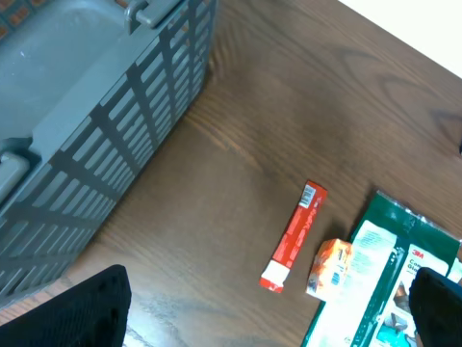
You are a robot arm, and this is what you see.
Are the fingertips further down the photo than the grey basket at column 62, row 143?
Yes
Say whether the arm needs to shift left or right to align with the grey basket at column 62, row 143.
Left
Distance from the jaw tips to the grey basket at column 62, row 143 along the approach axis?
4.1 inches
